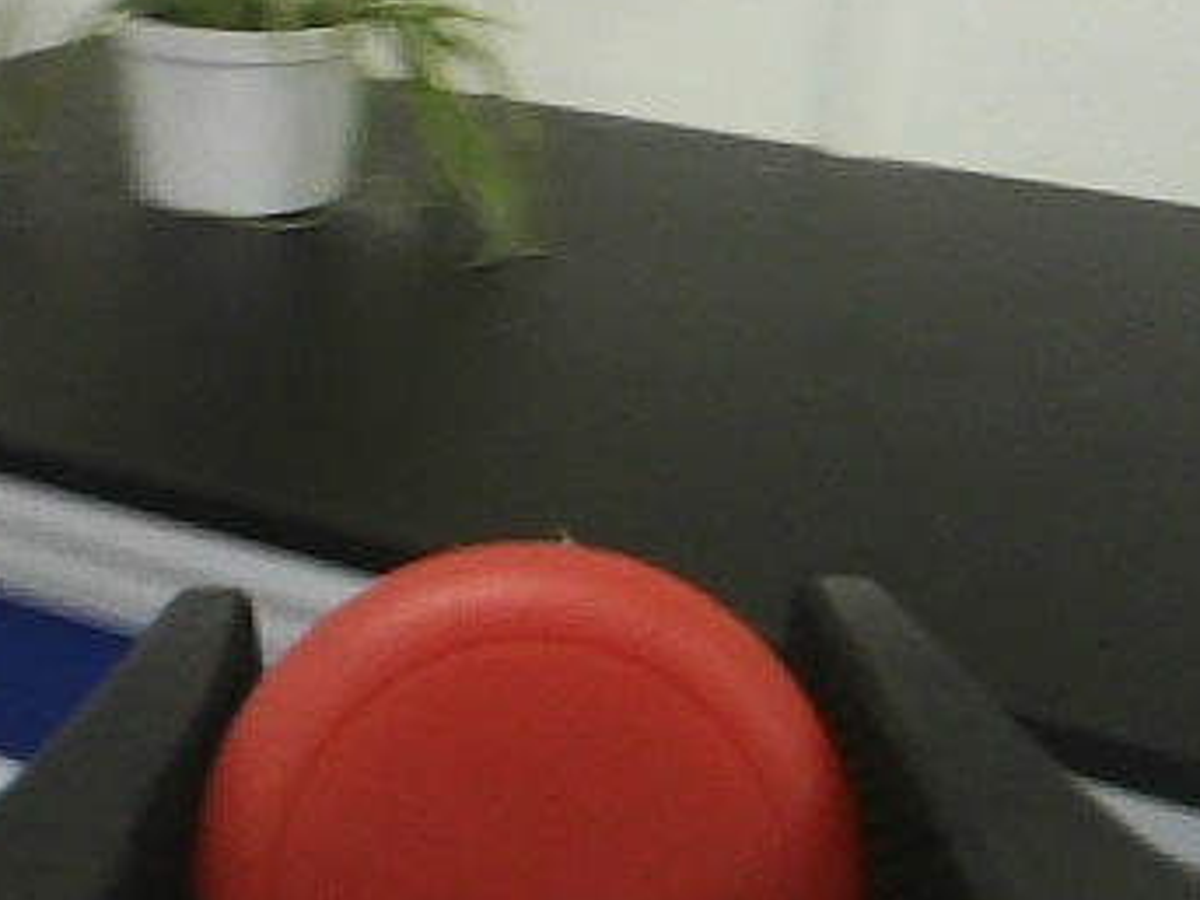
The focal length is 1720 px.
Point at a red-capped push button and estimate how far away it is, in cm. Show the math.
Position in the image: (523, 873)
Endpoints: (197, 864), (858, 864)
Size in pixels = 858 − 197 = 661 px
Real size ≈ 3.5 cm
Distance = focal length × real size / size in pixels = 1720 × 3.5 / 661 = 9.1 cm
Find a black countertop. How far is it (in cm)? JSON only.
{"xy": [921, 386], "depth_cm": 90.5}
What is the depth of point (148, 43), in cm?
112.9
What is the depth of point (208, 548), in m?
0.82
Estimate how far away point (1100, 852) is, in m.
0.08
